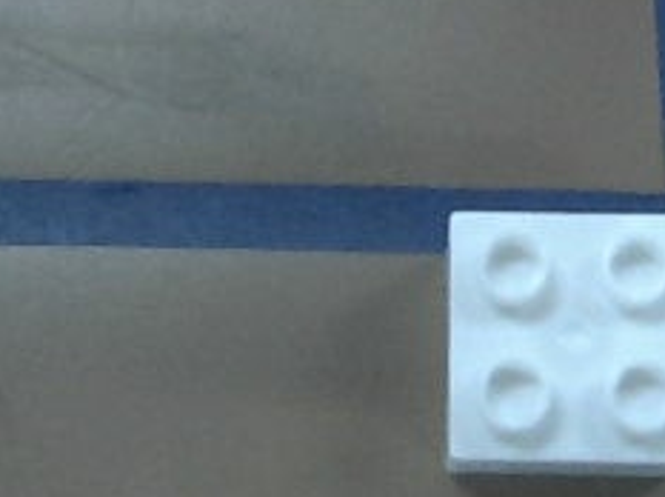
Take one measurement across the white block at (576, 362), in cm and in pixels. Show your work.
True size ≈ 3.2 cm
Opposite edges: (576, 215), (576, 472)
Size in pixels = 472 − 215 = 257 px
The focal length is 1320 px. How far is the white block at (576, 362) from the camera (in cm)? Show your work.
Depth = focal length × true size ÷ size in pixels = 1320 × 3.2 ÷ 257 = 16.4 cm
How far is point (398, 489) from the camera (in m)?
0.182
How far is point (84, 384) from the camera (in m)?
0.186
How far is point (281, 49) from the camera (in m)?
0.203
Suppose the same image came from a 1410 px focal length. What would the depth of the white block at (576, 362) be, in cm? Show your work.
Depth = focal length × true size ÷ size in pixels = 1410 × 3.2 ÷ 257 = 17.6 cm
